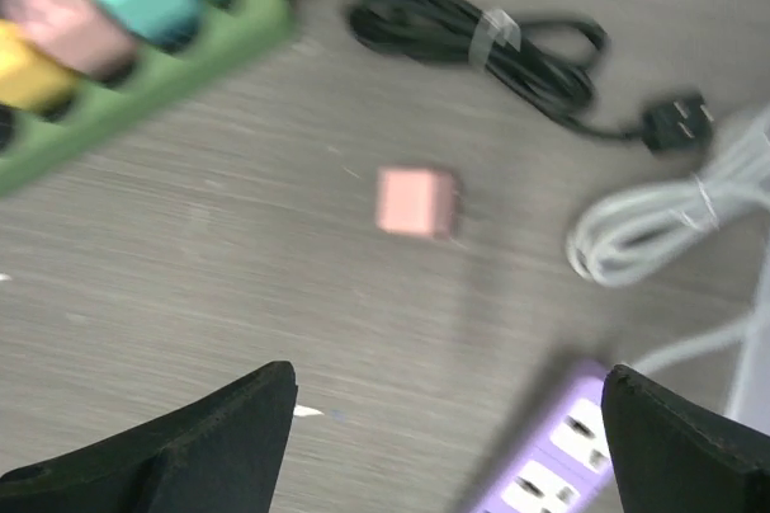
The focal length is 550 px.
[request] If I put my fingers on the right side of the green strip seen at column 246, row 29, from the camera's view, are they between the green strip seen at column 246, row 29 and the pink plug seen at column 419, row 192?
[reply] Yes.
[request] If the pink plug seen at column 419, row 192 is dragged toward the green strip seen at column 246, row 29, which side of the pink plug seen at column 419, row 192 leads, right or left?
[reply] Left.
